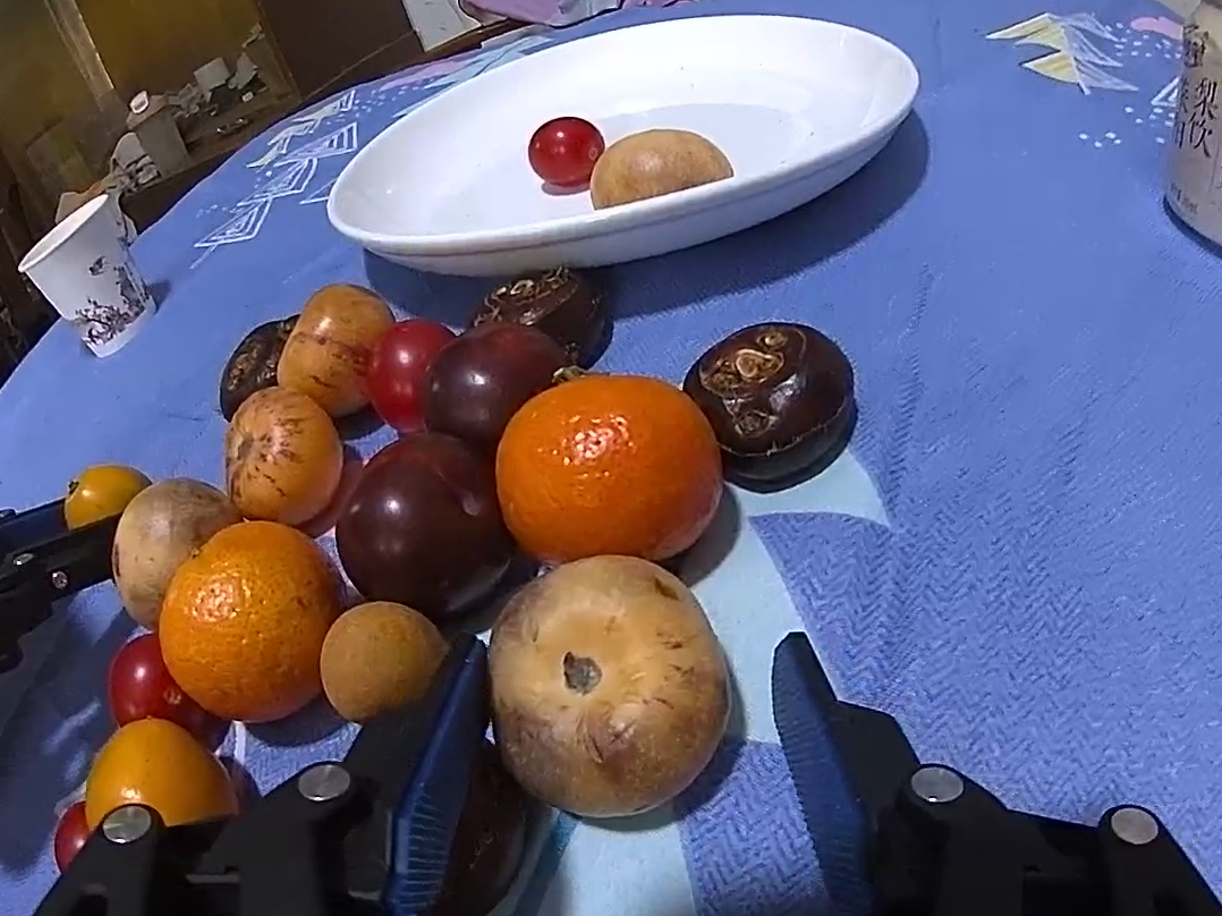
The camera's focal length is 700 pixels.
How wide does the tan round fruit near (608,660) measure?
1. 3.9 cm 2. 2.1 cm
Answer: 1.
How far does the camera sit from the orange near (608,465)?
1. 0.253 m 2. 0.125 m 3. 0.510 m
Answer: 2.
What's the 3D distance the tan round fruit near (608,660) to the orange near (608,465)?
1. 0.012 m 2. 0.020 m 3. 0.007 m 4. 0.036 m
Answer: 4.
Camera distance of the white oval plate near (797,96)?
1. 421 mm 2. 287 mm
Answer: 2.
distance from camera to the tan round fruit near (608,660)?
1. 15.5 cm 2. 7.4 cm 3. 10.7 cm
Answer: 3.
